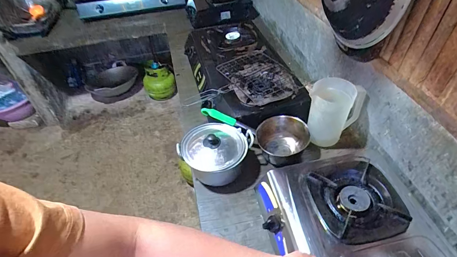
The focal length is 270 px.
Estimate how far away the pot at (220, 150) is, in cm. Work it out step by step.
Edge pixels: (176, 145), (252, 145)
True size ~ 25.0 cm
Size in the image = 252 - 176 = 76 px
Depth = focal length * true size / size in the image = 270 * 25.0 / 76 = 88.8 cm
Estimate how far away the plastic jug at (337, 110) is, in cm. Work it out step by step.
Edge pixels: (331, 77), (331, 146)
True size ~ 23.9 cm
Size in the image = 146 - 77 = 69 px
Depth = focal length * true size / size in the image = 270 * 23.9 / 69 = 93.5 cm
